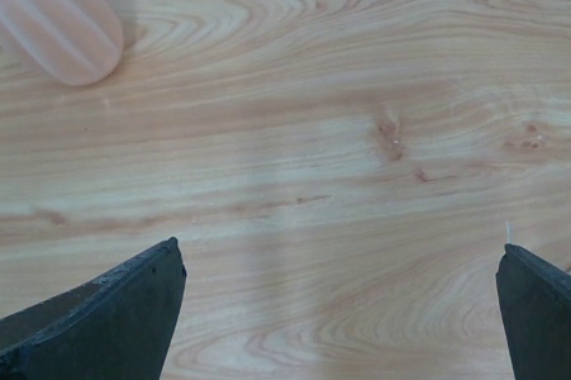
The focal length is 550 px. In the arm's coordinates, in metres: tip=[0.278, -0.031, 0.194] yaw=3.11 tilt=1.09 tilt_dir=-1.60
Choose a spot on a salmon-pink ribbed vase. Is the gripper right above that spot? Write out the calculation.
Salmon-pink ribbed vase: at (46, 13)
Going straight down, the gripper lands at: (337, 278)
Offset right in the picture ≈ -0.144 m
Offset up in the picture ≈ 0.122 m
Picture right, in the arm's axes = (cos(yaw), sin(yaw)) = (cos(3.11), sin(3.11)) = (-1.000, 0.032)
Picture up, in the arm's axes = (-sin(yaw), cos(yaw)) = (-0.032, -1.000)
Move = offset right * picture right + offset up * picture up = -0.144 * (-1.000, 0.032) + 0.122 * (-0.032, -1.000) = (0.140, -0.127) m
New position = tip + move = (0.278, -0.031) + (0.140, -0.127) = (0.418, -0.158) m
Length of the move = sqrt(0.140^2 + (-0.127)^2) = 0.189 m
Lined up (within 0.02 m)? 0.189 >= 0.02, so no
